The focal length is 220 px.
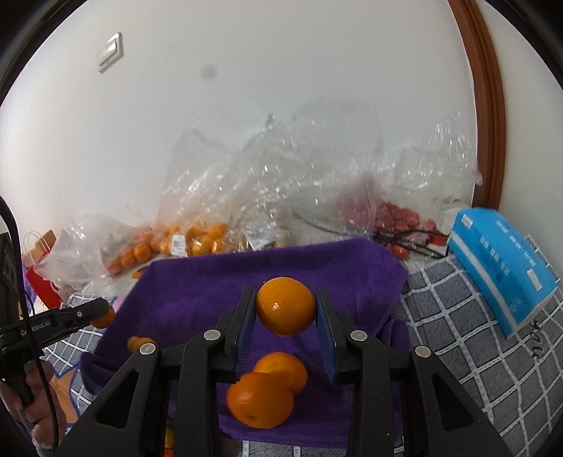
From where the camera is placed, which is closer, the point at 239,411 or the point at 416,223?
the point at 239,411

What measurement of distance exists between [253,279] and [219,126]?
0.280m

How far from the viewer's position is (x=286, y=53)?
0.267 metres

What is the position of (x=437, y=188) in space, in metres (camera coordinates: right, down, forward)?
(0.250, -0.085, 0.287)

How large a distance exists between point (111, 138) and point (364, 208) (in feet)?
1.807

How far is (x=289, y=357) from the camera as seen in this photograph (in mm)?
145

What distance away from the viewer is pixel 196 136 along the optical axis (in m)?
0.266

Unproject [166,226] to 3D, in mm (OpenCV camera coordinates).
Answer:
(-234, -26, 381)

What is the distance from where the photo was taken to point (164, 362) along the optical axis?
0.063 metres

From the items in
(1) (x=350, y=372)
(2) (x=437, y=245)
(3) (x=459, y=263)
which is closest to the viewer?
(1) (x=350, y=372)

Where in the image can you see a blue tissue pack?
(500,264)

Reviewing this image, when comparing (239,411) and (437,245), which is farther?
(437,245)

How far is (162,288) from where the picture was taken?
281mm

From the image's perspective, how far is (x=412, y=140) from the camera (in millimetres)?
325

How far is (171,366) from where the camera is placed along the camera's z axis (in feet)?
0.205

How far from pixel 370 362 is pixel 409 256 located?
0.226m

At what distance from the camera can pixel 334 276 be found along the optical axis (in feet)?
0.828

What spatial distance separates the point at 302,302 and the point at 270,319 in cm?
1.8
